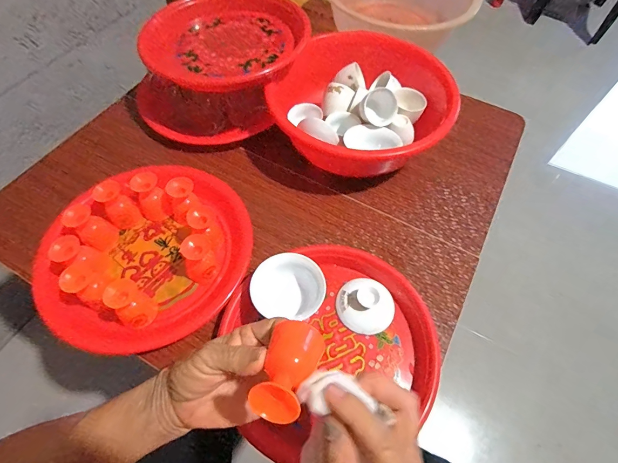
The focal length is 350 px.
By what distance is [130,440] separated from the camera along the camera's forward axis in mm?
288

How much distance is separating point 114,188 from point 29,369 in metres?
0.86

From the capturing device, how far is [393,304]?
0.44m

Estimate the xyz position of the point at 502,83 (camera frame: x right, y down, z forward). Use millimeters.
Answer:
(1055, -804, 1899)

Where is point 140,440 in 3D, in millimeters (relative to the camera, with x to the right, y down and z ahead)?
(-135, 168, 288)

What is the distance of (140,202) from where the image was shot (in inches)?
19.49

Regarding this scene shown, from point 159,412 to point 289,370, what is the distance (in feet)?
0.42

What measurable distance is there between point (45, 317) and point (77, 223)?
11.7 centimetres

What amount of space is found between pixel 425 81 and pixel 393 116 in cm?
13.6

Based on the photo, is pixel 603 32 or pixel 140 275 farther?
pixel 603 32

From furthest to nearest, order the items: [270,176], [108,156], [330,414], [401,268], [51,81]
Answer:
1. [51,81]
2. [108,156]
3. [270,176]
4. [401,268]
5. [330,414]

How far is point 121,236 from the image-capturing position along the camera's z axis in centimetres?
48.9

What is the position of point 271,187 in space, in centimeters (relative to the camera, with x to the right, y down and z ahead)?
(-5.7, -6.8, 54.9)

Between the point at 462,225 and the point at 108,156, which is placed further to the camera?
the point at 108,156

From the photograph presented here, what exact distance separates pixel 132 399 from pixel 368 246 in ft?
1.07

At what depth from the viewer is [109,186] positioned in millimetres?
466

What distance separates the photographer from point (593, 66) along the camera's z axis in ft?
6.03

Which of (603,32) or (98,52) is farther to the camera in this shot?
(603,32)

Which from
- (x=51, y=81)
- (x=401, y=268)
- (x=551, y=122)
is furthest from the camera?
(x=551, y=122)

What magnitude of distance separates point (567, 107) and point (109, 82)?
229.1cm

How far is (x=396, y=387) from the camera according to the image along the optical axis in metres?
0.25

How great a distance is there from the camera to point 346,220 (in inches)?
20.34

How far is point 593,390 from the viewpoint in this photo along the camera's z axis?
76.0 centimetres
